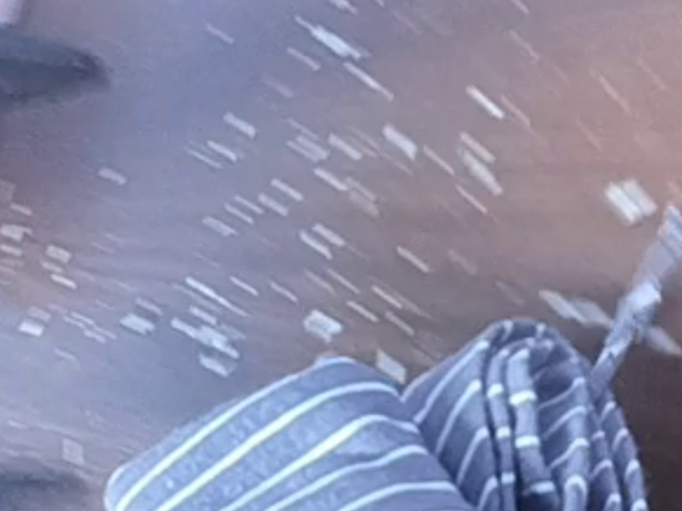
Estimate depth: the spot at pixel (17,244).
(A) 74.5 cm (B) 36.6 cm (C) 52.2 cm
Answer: B
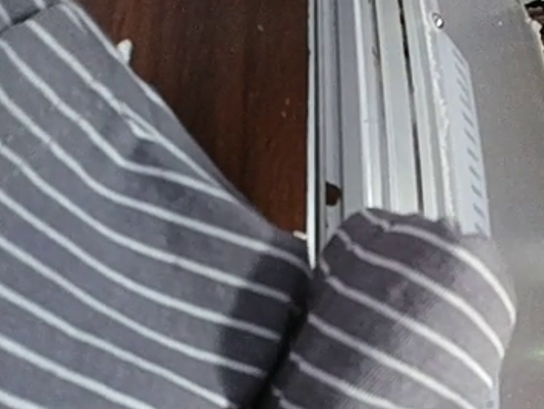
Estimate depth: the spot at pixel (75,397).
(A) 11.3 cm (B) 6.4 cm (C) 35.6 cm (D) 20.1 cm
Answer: B
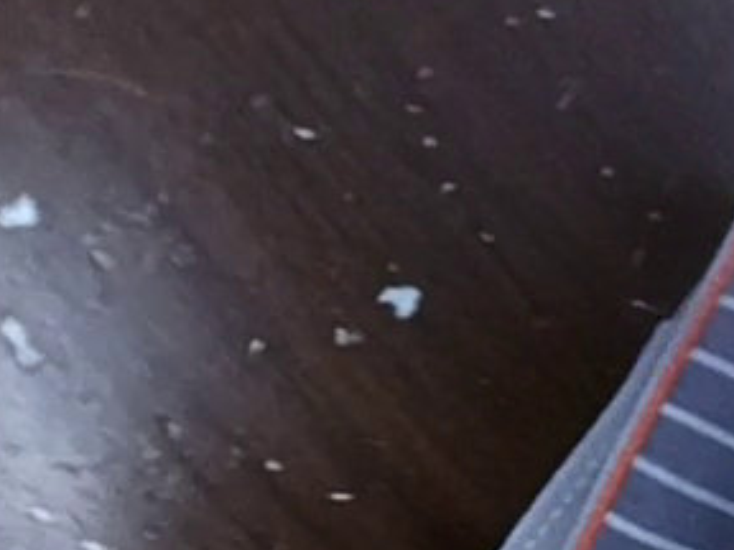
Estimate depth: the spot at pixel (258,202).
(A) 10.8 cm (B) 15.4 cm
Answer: A
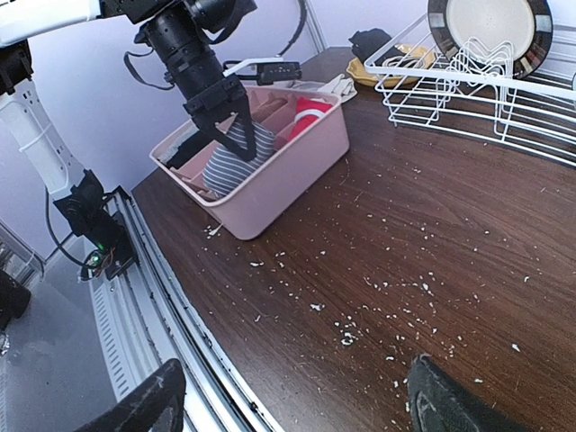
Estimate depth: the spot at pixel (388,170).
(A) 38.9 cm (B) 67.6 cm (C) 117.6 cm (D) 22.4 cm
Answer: A
